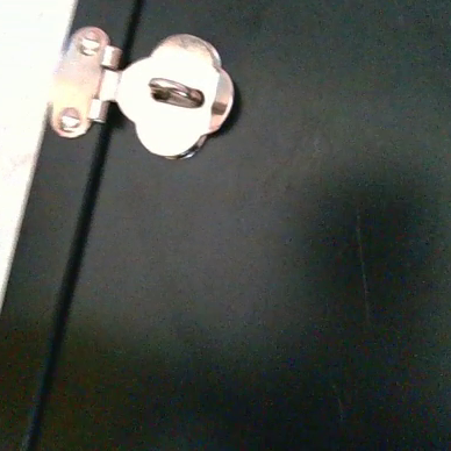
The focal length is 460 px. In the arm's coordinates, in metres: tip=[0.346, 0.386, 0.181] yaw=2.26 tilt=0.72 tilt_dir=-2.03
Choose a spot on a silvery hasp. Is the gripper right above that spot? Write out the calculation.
Silvery hasp: at (165, 108)
Spot straight below the gripper: (190, 345)
Error right in the picture: about 0.002 m
Error up in the picture: about 0.045 m
Picture right, in the arm's axes = (cos(yaw), sin(yaw)) = (cos(2.26), sin(2.26)) = (-0.636, 0.772)
Picture up, in the arm's axes = (-sin(yaw), cos(yaw)) = (-0.772, -0.636)
Move = error right * picture right + error up * picture up = 0.002 * (-0.636, 0.772) + 0.045 * (-0.772, -0.636) = (-0.036, -0.027) m
Target = tip + move = (0.346, 0.386) + (-0.036, -0.027) = (0.310, 0.359) m
Distance to move = sqrt((-0.036)^2 + (-0.027)^2) = 0.045 m
Lined up (within 0.02 m)? 0.045 >= 0.02, so no
